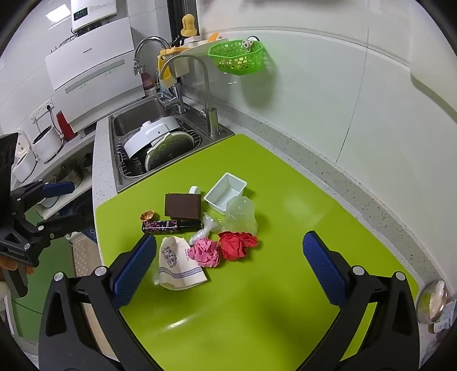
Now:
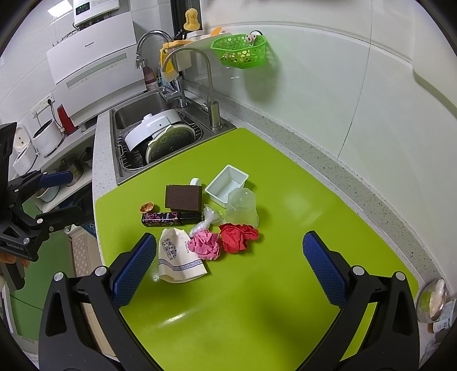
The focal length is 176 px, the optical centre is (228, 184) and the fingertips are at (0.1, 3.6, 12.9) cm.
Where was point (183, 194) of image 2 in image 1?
[182, 202]
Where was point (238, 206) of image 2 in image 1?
[237, 214]
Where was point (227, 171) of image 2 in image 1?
[226, 178]
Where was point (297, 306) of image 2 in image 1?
[297, 309]
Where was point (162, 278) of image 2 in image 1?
[163, 285]
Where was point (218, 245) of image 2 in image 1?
[218, 252]
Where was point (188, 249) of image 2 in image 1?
[188, 257]
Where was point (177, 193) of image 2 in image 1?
[176, 201]
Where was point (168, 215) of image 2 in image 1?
[168, 223]
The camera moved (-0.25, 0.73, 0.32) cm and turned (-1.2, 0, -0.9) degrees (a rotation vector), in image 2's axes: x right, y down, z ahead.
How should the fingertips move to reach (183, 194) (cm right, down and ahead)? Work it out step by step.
Match in image 1: (182, 202)
Lens distortion: small
Corrected for the turn = (182, 202) rotated by (1.2, 0, 0.9) degrees = (182, 198)
Parallax in y = 198 − 194 = 4 px, too small to triangulate
Depth by eye ≈ 33.4 cm
Right of the camera ≈ -8.8 cm
Down from the camera ≈ 1.9 cm
From the fingertips = (right, down, depth) − fingertips = (-8.8, 1.9, 33.4) − (0.1, 3.6, 12.9) = (-8.9, -1.7, 20.5) cm
Between the fingers? no
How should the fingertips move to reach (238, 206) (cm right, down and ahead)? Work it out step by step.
Match in image 1: (237, 214)
Lens distortion: small
Corrected for the turn = (237, 214) rotated by (1.2, 0, 0.9) degrees = (237, 210)
Parallax in y = 210 − 206 = 4 px, too small to triangulate
Depth by eye ≈ 27.4 cm
Right of the camera = (x − centre x) × depth / focal length = (238 − 228) × 27.4 / 176 = 1.6 cm
Down from the camera = (y − centre y) × depth / focal length = (206 − 184) × 27.4 / 176 = 3.4 cm
From the fingertips = (right, down, depth) − fingertips = (1.6, 3.4, 27.4) − (0.1, 3.6, 12.9) = (1.5, -0.2, 14.5) cm
Between the fingers? no
